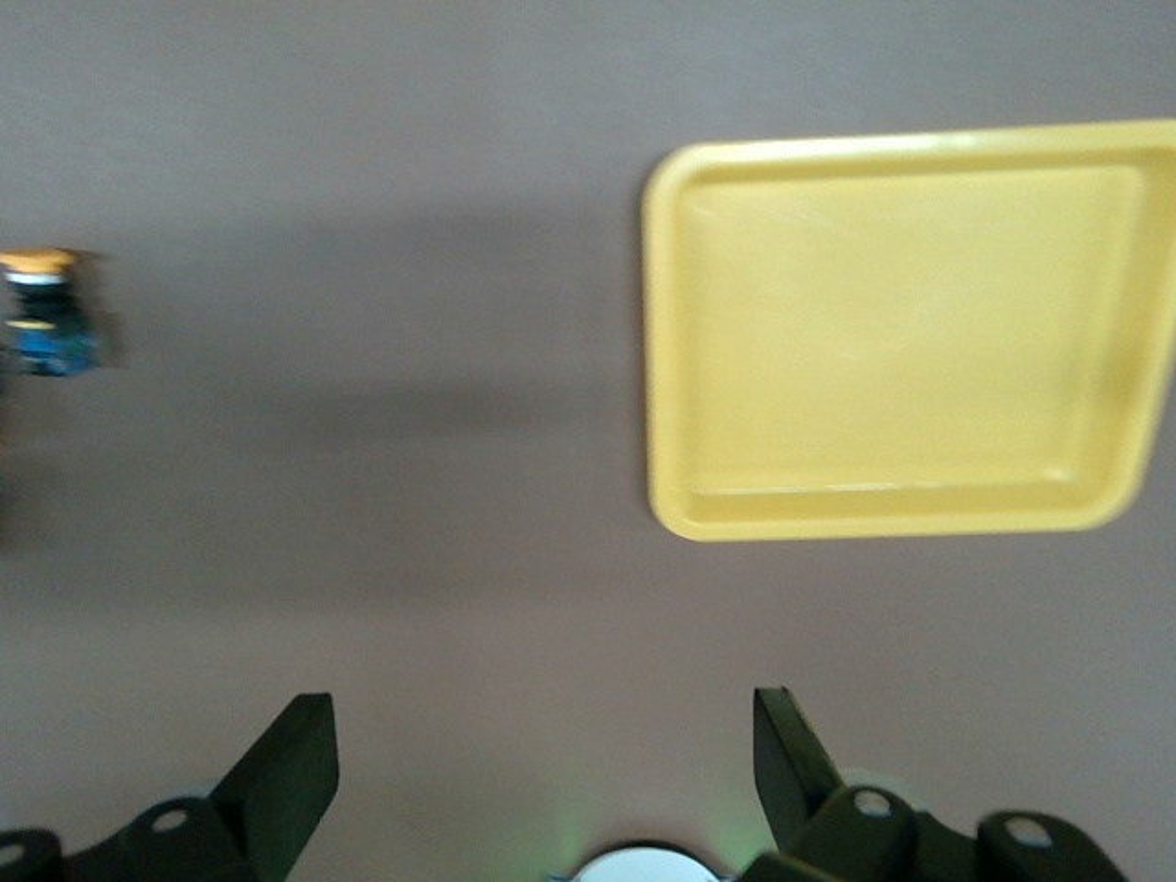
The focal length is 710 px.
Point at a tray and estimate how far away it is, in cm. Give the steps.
Pixel: (908, 331)
Endpoints: (907, 137), (919, 533)
Size in the image = √((919 − 907)² + (533 − 137)²) = 396 px
Real size ≈ 26.4 cm
Distance from the camera = focal length × real size / size in the image = 710 × 26.4 / 396 = 47.3 cm
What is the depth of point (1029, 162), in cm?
42.3
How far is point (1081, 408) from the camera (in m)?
0.490
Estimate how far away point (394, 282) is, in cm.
47.1
